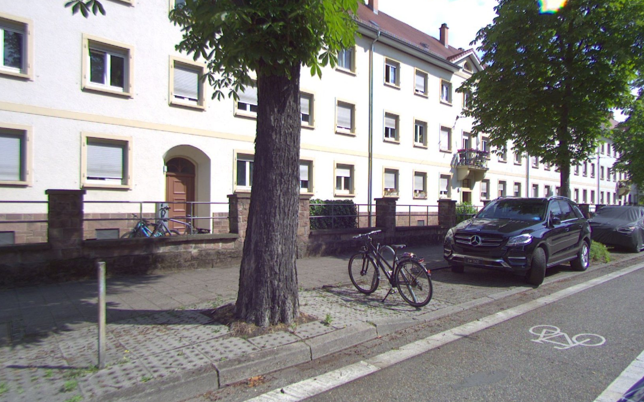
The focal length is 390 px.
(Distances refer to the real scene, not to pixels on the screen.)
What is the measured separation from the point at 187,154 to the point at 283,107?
454 inches

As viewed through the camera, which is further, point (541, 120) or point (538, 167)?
point (538, 167)

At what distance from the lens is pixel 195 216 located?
865 cm

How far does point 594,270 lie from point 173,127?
44.3 feet

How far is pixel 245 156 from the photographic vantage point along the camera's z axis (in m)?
16.2

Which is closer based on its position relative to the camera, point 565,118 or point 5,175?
point 5,175

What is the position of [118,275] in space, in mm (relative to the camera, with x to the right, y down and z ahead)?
(-3839, 1349, 7359)

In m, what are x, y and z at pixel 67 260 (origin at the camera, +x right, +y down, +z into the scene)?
(-4.48, 1.02, 6.88)

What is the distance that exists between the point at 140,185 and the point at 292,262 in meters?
7.06

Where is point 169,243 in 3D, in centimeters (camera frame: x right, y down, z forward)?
(-316, 84, 809)

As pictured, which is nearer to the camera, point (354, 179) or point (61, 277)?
point (61, 277)

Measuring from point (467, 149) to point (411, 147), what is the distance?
16.4 feet

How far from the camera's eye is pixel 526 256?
754 cm

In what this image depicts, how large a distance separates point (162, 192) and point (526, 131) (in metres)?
12.5

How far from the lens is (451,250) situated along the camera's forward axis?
8.52 meters

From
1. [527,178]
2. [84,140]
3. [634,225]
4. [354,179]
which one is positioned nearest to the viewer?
[84,140]

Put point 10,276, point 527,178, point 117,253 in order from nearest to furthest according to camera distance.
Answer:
point 10,276 < point 117,253 < point 527,178

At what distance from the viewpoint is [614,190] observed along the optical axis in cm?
4998

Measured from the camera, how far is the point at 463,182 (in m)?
26.9

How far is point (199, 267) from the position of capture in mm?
8372

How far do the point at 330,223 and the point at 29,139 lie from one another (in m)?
9.13

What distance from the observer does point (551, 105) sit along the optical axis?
12.6 meters

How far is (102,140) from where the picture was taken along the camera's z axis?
12.8 m
